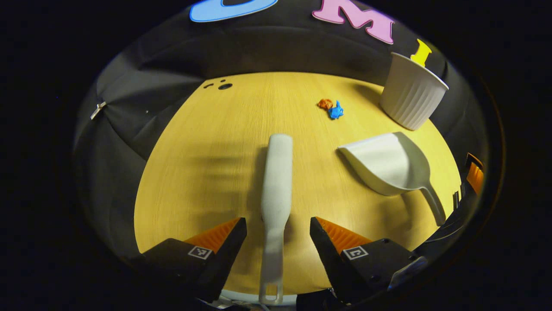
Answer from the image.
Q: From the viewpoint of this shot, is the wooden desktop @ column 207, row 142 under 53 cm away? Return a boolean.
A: true
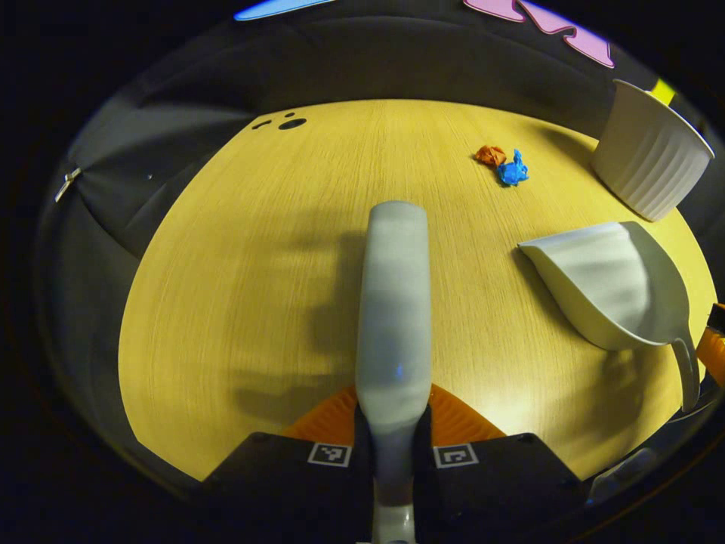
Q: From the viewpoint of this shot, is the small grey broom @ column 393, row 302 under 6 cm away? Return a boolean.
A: false
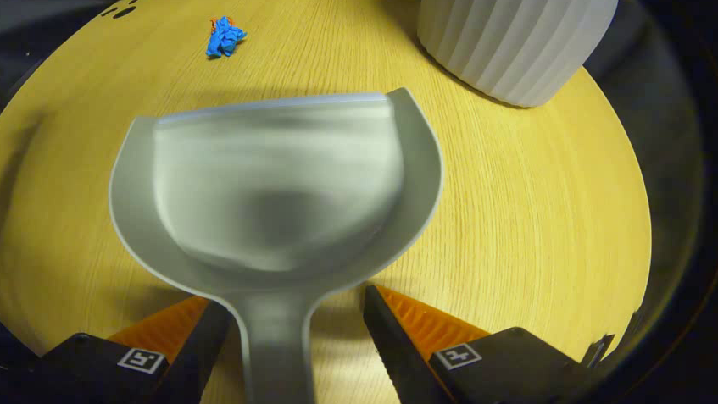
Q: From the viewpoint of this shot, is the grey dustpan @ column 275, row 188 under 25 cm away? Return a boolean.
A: true
